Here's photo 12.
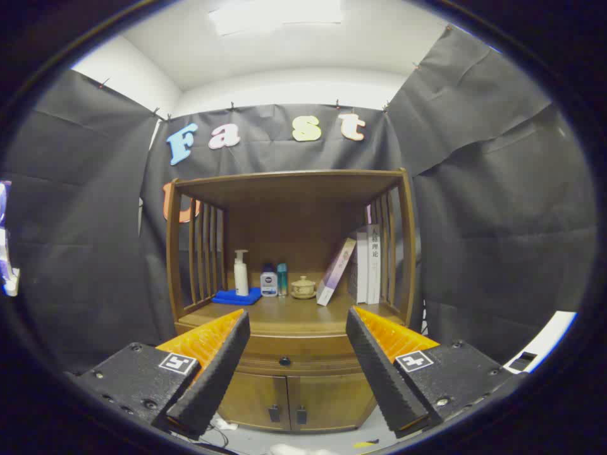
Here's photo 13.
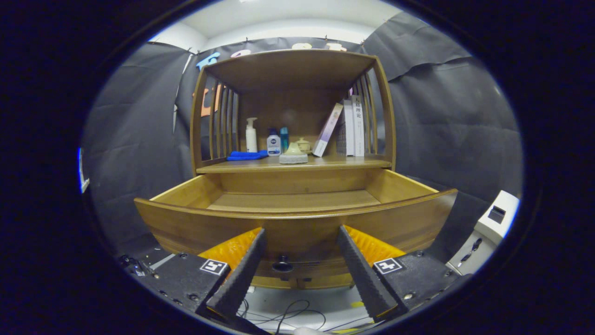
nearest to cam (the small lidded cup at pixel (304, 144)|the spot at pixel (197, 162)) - the spot at pixel (197, 162)
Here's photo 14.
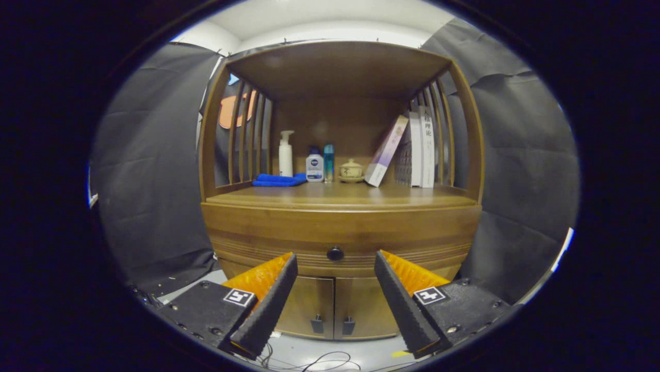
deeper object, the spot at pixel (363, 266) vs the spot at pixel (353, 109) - the spot at pixel (353, 109)
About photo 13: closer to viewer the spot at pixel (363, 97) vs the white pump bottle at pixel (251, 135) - the spot at pixel (363, 97)
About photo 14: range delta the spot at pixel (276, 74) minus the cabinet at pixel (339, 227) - 9.5 cm
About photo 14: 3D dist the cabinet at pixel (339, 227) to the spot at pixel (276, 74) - 47.5 cm
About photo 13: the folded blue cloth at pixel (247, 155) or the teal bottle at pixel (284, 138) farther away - the teal bottle
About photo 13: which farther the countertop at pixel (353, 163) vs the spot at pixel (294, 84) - the spot at pixel (294, 84)
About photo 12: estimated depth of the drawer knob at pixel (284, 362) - 34.2 cm
